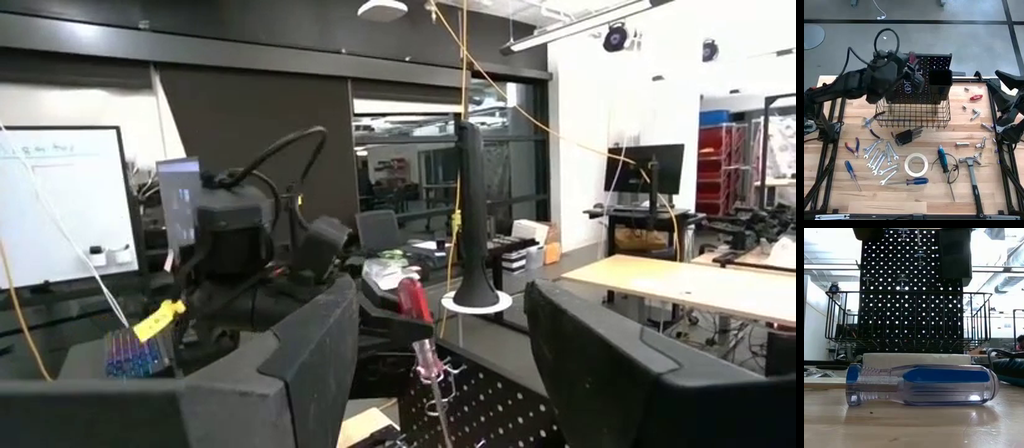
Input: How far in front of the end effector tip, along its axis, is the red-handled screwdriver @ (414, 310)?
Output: 22.7 centimeters from the fingertips.
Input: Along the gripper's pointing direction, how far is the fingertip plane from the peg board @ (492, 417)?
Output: The peg board @ (492, 417): 21.9 centimeters.
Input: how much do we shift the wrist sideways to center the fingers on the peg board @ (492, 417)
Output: About 7.8 centimeters right, I think.
